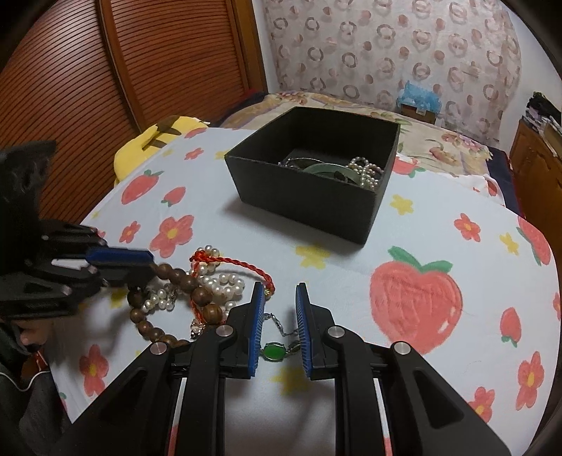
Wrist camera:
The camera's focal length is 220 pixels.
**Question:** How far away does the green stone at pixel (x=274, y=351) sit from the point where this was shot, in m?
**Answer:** 0.119 m

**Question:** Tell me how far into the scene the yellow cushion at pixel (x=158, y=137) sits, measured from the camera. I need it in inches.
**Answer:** 22.8 in

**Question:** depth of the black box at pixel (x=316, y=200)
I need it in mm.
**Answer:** 154 mm

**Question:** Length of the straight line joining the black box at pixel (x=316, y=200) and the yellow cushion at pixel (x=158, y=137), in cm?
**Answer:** 67.7 cm

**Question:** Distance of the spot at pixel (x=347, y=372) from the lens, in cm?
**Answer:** 5.7 cm

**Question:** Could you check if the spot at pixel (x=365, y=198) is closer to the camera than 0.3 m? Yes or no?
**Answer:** yes

